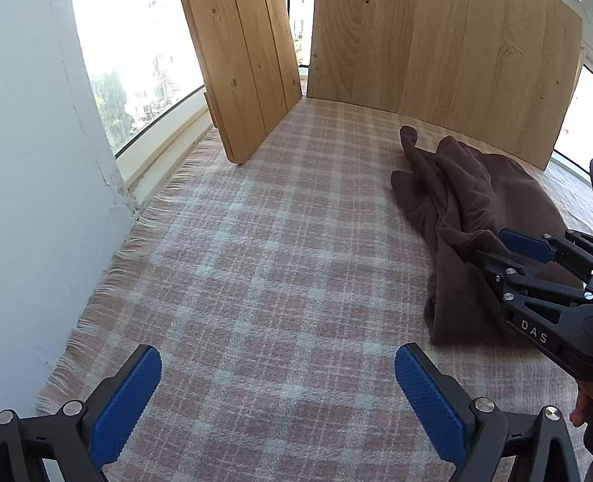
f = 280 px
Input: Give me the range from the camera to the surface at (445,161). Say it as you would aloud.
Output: Two hundred fifty-nine millimetres.
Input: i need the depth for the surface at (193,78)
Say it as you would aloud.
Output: Three hundred ninety-seven millimetres.
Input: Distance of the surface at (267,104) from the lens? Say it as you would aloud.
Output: Three hundred fifty-nine millimetres.
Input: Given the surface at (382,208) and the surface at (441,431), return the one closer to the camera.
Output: The surface at (441,431).
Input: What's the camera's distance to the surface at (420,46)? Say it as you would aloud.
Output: Three hundred eighty millimetres.
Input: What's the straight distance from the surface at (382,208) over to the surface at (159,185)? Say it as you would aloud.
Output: Two hundred forty-five millimetres.
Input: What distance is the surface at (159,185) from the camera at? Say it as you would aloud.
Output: Two hundred eighty-nine millimetres.
